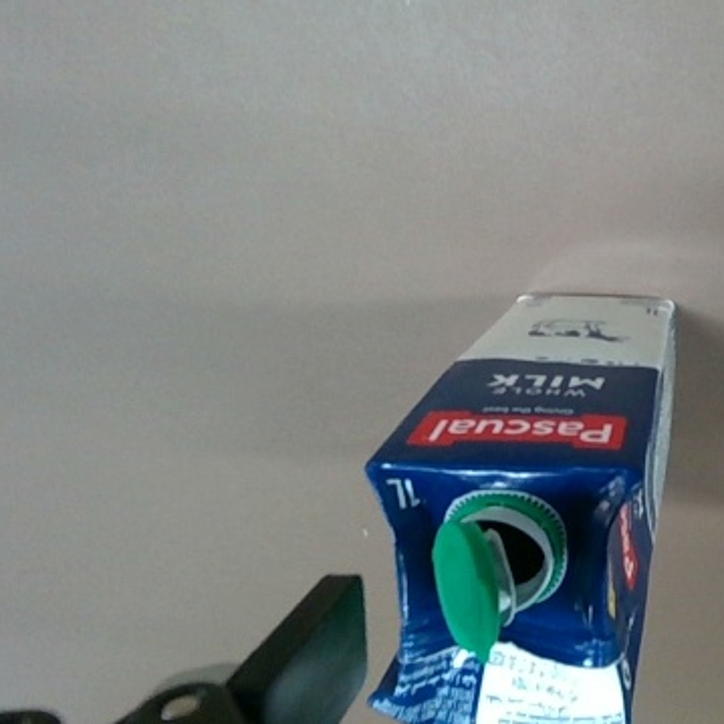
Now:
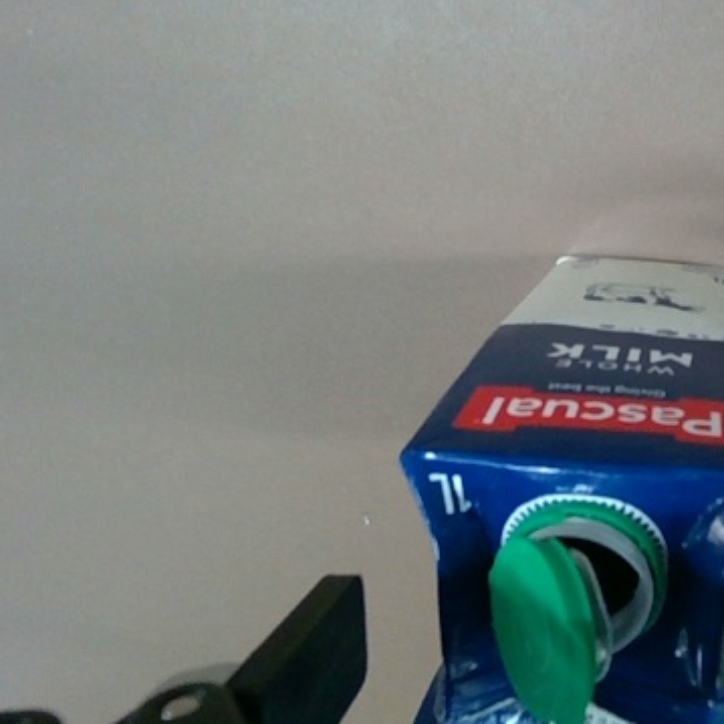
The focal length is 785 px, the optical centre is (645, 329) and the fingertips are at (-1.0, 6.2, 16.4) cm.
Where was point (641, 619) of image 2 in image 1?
[545, 580]
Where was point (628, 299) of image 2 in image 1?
[565, 333]
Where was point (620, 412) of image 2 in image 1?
[534, 427]
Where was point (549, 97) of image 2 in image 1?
[502, 161]
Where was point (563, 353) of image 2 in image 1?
[500, 383]
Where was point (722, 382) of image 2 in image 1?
[623, 400]
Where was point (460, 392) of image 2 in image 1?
[417, 416]
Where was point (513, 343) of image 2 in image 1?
[463, 375]
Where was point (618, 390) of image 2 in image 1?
[536, 410]
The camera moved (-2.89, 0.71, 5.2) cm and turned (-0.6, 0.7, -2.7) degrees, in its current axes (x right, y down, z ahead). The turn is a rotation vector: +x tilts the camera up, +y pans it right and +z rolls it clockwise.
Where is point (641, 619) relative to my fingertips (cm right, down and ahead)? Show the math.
Same point in image 1: (545, 580)
Lens distortion: small
With the camera's turn undone = (545, 580) rotated by (0.6, -0.7, 2.7) degrees = (524, 566)
Parallax in x = 524 - 641 = -117 px
Pixels from centre = 524 - 645 = -121 px
Depth = (focal length × move right - pixels from centre × move ahead) / parallax = (785 × (-2.89) - (-121) × 5.2) / (-117) = (-2268.65 - (-629.2)) / (-117) = -1639.45 / (-117) = 14.0 cm
Right of the camera = (x - centre x) × depth / focal length = (641 - 645) × 14.0 / 785 = -0.1 cm
Down from the camera = (y - centre y) × depth / focal length = (619 - 329) × 14.0 / 785 = 5.2 cm
From the fingertips = (right, down, depth) - fingertips = (-0.1, 5.2, 14.0) - (-1.0, 6.2, 16.4) = (0.9, -1.0, -2.4) cm
Would the fingertips close on that exact spot? maybe
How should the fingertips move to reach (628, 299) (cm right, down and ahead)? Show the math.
Same point in image 1: (565, 333)
Lens distortion: small
With the camera's turn undone = (565, 333) rotated by (0.6, -0.7, 2.7) degrees = (555, 321)
Parallax in x = 555 - 628 = -73 px
Pixels from centre = 555 - 645 = -90 px
Depth = (focal length × move right - pixels from centre × move ahead) / parallax = (785 × (-2.89) - (-90) × 5.2) / (-73) = (-2268.65 - (-468)) / (-73) = -1800.65 / (-73) = 24.7 cm
Right of the camera = (x - centre x) × depth / focal length = (628 - 645) × 24.7 / 785 = -0.5 cm
Down from the camera = (y - centre y) × depth / focal length = (299 - 329) × 24.7 / 785 = -0.9 cm
From the fingertips = (right, down, depth) - fingertips = (-0.5, -0.9, 24.7) - (-1.0, 6.2, 16.4) = (0.5, -7.1, 8.3) cm
Would the fingertips close on that exact spot? no
